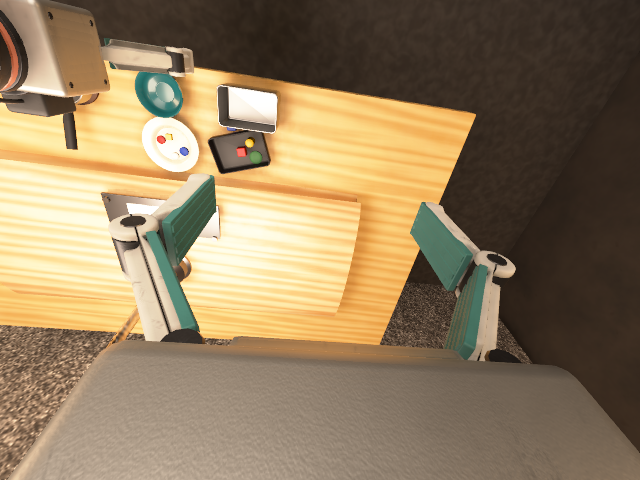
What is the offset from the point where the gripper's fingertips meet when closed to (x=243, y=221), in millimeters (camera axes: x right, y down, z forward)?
(-220, -34, 610)

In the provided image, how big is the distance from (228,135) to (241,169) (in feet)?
0.316

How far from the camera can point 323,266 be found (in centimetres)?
85.8

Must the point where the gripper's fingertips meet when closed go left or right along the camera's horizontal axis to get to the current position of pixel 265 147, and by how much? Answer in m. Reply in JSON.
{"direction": "left", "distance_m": 0.149}

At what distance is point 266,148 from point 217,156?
14.8cm

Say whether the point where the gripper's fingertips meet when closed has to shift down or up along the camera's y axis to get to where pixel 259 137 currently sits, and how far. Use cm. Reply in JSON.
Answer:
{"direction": "up", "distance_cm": 26.7}

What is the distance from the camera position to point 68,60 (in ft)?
0.672

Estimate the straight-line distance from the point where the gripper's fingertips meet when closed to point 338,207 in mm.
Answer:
635

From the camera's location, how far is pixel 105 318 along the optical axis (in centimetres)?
113.6

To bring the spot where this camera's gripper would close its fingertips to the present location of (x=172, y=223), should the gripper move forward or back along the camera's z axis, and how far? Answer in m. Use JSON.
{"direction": "back", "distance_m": 0.056}

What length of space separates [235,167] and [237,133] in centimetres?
11.0

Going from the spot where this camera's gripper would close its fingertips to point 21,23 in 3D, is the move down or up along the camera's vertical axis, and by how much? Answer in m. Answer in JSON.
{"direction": "up", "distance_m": 0.126}

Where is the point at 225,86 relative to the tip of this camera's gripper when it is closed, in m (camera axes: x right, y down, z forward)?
(-0.215, -0.330, 0.447)

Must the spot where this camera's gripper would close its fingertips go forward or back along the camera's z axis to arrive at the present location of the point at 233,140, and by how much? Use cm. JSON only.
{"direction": "forward", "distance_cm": 59.0}

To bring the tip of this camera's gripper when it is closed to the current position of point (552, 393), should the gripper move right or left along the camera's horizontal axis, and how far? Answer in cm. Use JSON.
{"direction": "right", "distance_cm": 4.5}

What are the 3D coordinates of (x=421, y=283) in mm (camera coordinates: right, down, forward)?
(782, 335, 2090)

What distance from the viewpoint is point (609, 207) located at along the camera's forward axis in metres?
1.362

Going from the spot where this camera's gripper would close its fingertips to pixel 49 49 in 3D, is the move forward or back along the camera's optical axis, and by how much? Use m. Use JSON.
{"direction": "forward", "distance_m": 0.019}

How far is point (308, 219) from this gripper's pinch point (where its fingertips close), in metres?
0.625

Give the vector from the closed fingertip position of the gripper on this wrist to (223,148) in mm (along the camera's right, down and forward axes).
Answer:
(-274, -241, 600)
